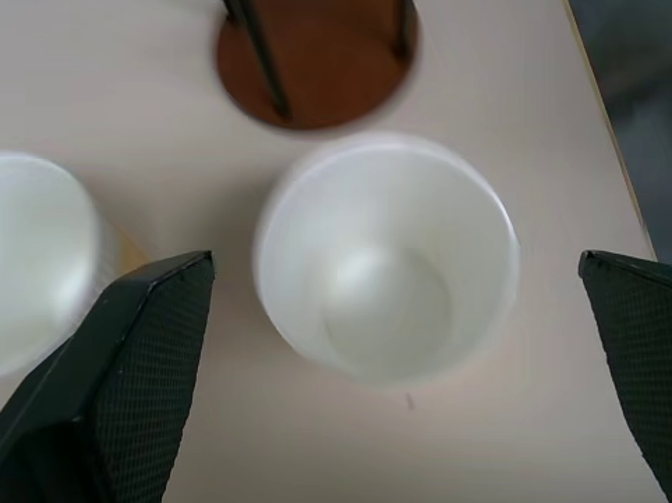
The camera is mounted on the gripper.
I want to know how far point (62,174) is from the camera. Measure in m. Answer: 0.180 m
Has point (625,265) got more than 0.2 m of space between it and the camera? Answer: no
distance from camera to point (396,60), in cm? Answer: 26.6 cm
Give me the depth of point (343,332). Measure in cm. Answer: 23.7 cm
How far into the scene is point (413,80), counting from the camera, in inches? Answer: 10.5 in
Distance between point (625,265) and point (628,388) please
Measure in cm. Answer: 2.0 cm
